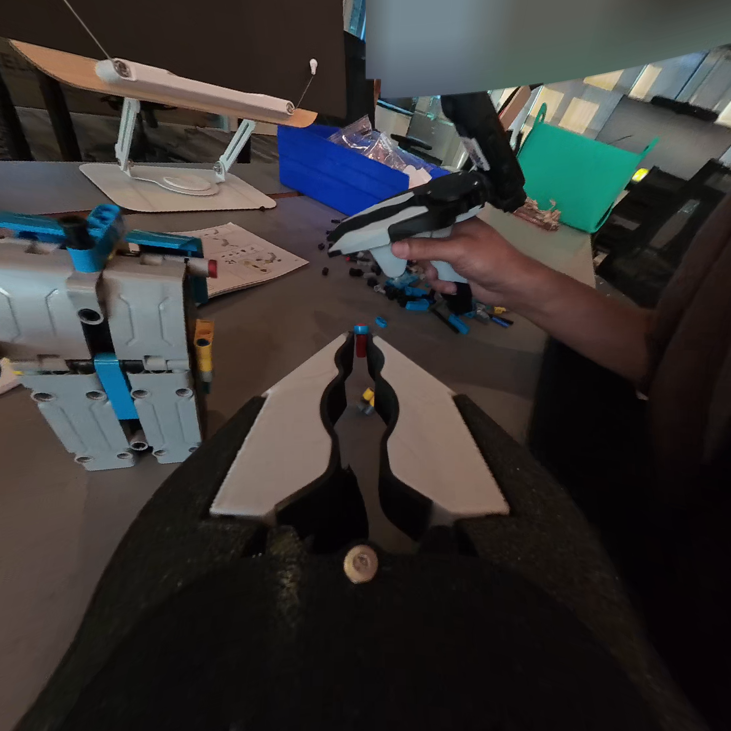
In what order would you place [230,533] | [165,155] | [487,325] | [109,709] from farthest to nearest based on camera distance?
[165,155]
[487,325]
[230,533]
[109,709]

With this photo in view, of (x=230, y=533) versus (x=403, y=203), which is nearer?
(x=230, y=533)

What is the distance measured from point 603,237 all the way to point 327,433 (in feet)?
11.220

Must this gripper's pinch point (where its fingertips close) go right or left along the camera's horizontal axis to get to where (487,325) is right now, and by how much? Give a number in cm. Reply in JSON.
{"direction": "right", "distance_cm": 15.9}

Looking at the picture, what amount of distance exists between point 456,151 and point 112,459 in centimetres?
598.2

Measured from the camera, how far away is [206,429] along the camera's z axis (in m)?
0.188

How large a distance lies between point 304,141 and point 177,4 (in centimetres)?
24.7

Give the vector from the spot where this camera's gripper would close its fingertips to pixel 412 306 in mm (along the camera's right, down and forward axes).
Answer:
(57, -57, 220)

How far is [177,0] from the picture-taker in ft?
1.002

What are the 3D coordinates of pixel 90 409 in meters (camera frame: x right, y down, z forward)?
(-0.119, 0.019, 0.132)

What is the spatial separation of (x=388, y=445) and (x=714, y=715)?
0.688 feet

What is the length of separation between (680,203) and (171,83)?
5.124ft

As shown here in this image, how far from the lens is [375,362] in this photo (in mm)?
124

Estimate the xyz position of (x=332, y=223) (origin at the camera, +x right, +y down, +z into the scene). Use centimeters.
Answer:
(-5.6, -24.3, 52.6)

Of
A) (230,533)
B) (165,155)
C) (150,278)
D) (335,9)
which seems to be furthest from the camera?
(165,155)

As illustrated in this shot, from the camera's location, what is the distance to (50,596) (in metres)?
0.125

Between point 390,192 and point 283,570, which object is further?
point 390,192

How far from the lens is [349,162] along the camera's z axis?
51.5 centimetres

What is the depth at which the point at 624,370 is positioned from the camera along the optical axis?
336 mm

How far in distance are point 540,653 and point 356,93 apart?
6.567ft

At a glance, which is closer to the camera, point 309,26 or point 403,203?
point 403,203

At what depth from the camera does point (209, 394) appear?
21.4 cm

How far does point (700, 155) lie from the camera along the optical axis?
13.040ft

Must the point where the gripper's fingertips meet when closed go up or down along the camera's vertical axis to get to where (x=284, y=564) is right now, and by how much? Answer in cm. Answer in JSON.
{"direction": "down", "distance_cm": 4.8}

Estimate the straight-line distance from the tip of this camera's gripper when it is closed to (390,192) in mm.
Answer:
447

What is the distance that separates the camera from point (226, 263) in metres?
0.334

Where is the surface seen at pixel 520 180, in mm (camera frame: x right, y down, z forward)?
(141, -169, 280)
